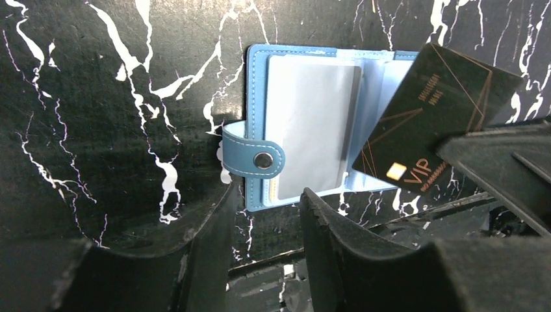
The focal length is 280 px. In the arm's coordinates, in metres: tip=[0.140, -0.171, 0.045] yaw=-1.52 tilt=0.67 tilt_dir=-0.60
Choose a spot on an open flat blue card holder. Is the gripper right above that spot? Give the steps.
Open flat blue card holder: pixel (258, 85)
Going straight down, the gripper lands at: (246, 172)
Error right in the image ~ 0.008 m
Error up in the image ~ 0.053 m
Image right, in the arm's axes = (cos(yaw), sin(yaw)) = (cos(-1.52), sin(-1.52)) = (0.051, -0.999)
Image up, in the arm's axes = (-sin(yaw), cos(yaw)) = (0.999, 0.051)
Move = error right * image right + error up * image up = 0.008 * (0.051, -0.999) + 0.053 * (0.999, 0.051) = (0.053, -0.005) m
Goal = tip + move = (0.140, -0.171) + (0.053, -0.005) = (0.193, -0.176) m
Distance to move = sqrt(0.053**2 + (-0.005)**2) = 0.053 m
Lined up (within 0.02 m)? 0.053 >= 0.02, so no
